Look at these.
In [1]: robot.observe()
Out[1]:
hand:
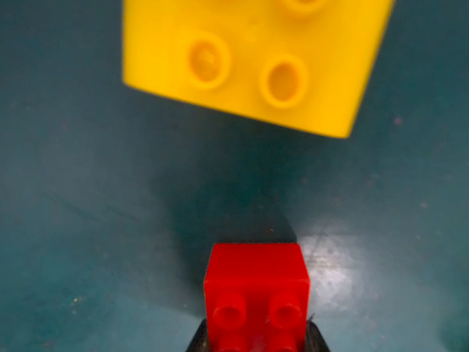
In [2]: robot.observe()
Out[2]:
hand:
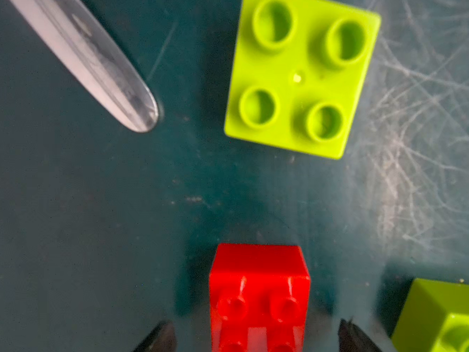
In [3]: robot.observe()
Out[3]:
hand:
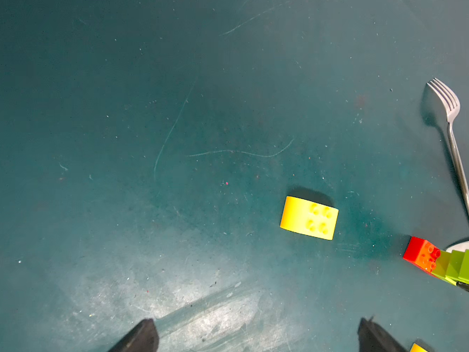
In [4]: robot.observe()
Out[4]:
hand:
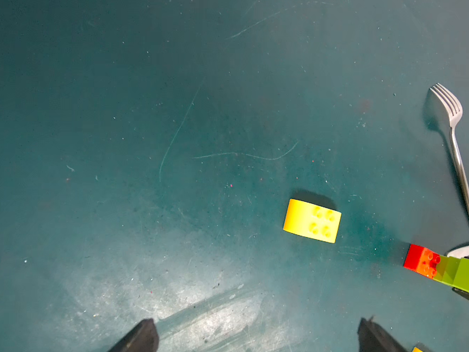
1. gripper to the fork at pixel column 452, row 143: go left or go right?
right
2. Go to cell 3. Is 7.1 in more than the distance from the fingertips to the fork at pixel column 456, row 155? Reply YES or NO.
NO
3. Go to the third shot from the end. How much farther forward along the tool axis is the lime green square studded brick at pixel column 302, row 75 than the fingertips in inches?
0.3 in
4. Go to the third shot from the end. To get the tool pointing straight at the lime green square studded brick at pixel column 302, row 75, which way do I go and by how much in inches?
right: 0.4 in, up: 3.4 in
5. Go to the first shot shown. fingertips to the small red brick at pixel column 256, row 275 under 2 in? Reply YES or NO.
YES
